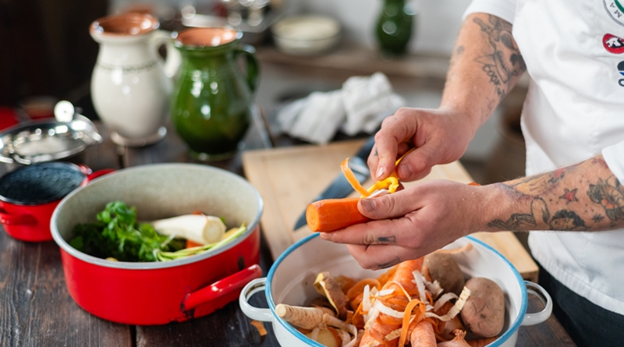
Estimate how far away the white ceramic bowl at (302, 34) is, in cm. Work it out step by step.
Opposite edges: (271, 30), (341, 30)
Real span ≈ 39.7 cm
Apparent span = 341 − 271 = 70 px
Focal length ≈ 540 px
Distance from the camera = focal length × real span ÷ apparent span = 540 × 39.7 ÷ 70 = 306.3 cm
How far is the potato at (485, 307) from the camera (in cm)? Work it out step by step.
Opposite edges: (482, 277), (482, 337)
Real span ≈ 9.1 cm
Apparent span = 337 − 277 = 60 px
Distance from the camera = focal length × real span ÷ apparent span = 540 × 9.1 ÷ 60 = 81.9 cm
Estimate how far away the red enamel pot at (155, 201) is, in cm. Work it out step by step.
Opposite edges: (51, 233), (259, 233)
Real span ≈ 35.1 cm
Apparent span = 259 − 51 = 208 px
Distance from the camera = focal length × real span ÷ apparent span = 540 × 35.1 ÷ 208 = 91.1 cm
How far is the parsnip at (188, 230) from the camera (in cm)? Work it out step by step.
Opposite edges: (154, 229), (226, 229)
Real span ≈ 14.0 cm
Apparent span = 226 − 154 = 72 px
Distance from the camera = focal length × real span ÷ apparent span = 540 × 14.0 ÷ 72 = 105.0 cm
